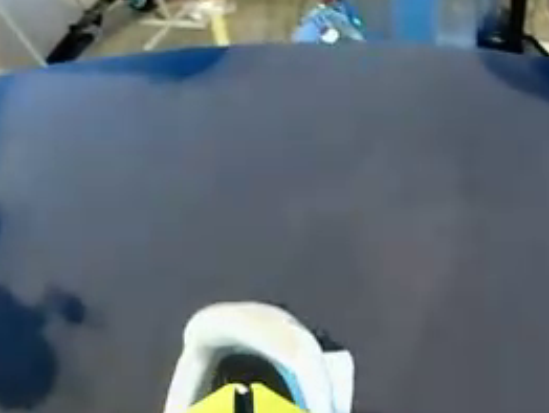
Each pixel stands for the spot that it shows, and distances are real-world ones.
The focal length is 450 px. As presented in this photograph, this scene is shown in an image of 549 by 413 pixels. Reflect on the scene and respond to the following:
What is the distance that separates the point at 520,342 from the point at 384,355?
95 mm

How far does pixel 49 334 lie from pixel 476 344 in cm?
34.6

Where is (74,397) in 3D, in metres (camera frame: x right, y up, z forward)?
(-0.160, -0.154, 0.308)

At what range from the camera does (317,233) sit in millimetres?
339

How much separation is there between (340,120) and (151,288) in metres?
0.222

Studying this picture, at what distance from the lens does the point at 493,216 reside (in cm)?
30.8

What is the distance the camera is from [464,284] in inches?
11.32

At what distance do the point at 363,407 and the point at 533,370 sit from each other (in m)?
0.117

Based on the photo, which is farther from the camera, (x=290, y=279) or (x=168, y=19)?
(x=168, y=19)

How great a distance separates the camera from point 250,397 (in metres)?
0.100

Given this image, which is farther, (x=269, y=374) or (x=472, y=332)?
(x=472, y=332)

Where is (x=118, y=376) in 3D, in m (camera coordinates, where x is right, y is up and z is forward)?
(-0.120, -0.132, 0.311)

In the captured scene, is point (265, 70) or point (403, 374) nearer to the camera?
point (403, 374)

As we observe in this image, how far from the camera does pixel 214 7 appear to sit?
2009mm

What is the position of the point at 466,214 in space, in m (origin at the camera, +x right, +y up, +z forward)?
(0.146, -0.006, 0.315)

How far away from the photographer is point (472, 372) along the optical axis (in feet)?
0.831

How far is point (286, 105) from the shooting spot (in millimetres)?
426

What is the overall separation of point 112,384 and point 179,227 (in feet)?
0.475

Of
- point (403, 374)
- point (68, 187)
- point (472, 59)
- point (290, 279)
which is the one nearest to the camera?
point (403, 374)

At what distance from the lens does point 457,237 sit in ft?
1.009

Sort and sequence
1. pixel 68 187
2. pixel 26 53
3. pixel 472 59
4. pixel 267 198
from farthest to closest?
pixel 26 53, pixel 68 187, pixel 472 59, pixel 267 198

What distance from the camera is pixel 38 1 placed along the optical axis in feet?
6.430

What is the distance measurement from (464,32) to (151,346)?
74.1 centimetres
